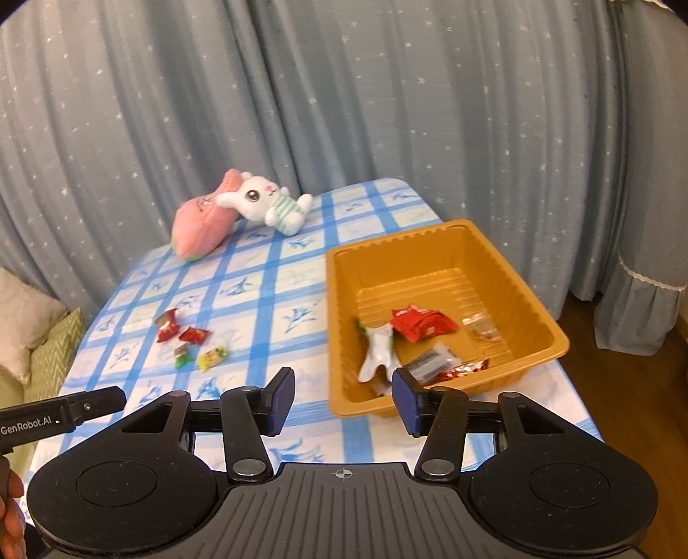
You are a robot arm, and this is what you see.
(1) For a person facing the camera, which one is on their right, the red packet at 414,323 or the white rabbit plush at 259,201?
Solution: the white rabbit plush
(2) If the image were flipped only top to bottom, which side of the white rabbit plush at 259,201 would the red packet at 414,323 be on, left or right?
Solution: right
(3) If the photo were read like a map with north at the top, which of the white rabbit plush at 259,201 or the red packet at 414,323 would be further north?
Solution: the white rabbit plush
